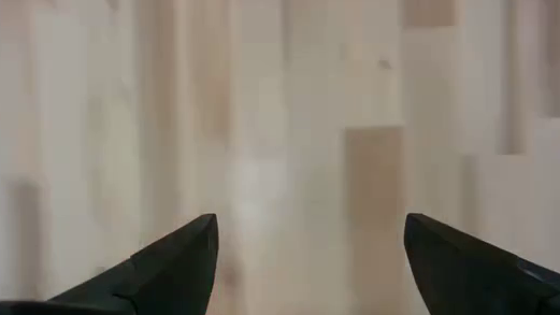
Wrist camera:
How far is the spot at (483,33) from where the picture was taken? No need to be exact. 27 cm
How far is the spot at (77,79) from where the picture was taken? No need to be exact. 30 cm
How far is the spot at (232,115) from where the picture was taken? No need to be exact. 29 cm
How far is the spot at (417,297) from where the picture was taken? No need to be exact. 27 cm
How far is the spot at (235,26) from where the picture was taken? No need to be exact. 29 cm
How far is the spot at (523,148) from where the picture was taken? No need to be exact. 26 cm
